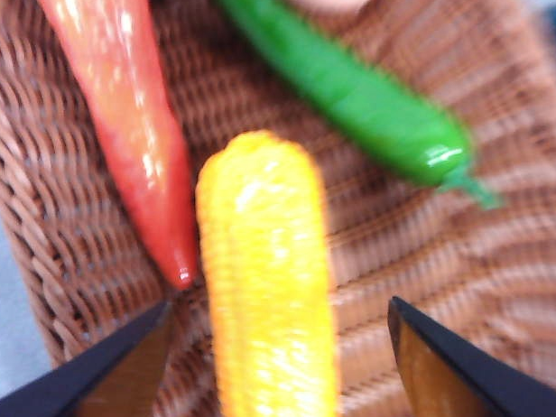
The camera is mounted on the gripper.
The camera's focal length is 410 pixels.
Q: I want to know how far the spot at column 333, row 210 is from the camera. Round it.
A: 8 inches.
Q: For this photo, is the spot at column 273, row 162 or the spot at column 526, row 324 closer to the camera?
A: The spot at column 273, row 162.
Q: Which is the more faraway one, the spot at column 404, row 283 or the spot at column 268, row 333?
A: The spot at column 404, row 283.
